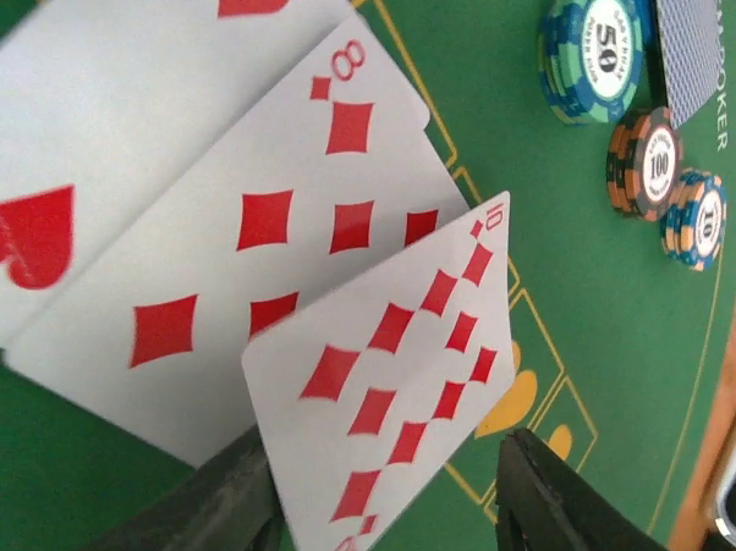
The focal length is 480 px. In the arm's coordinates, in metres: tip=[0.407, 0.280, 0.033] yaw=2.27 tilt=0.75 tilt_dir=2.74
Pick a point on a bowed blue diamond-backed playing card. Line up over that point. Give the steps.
Bowed blue diamond-backed playing card: pixel (688, 23)
Going straight down, the gripper lands at: (381, 442)
Gap right in the picture ≈ 0.142 m
Gap up in the picture ≈ 0.118 m
Picture right, in the arm's axes = (cos(yaw), sin(yaw)) = (cos(2.27), sin(2.27)) = (-0.644, 0.765)
Picture up, in the arm's axes = (-sin(yaw), cos(yaw)) = (-0.765, -0.644)
Move = gap right × picture right + gap up × picture up = 0.142 × (-0.644, 0.765) + 0.118 × (-0.765, -0.644) = (-0.182, 0.033) m
Target = tip + move = (0.407, 0.280) + (-0.182, 0.033) = (0.225, 0.313) m
Distance to move = √((-0.182)² + 0.033²) = 0.185 m
Lined up before the move (within 0.02 m)? 0.185 ≥ 0.02, so no
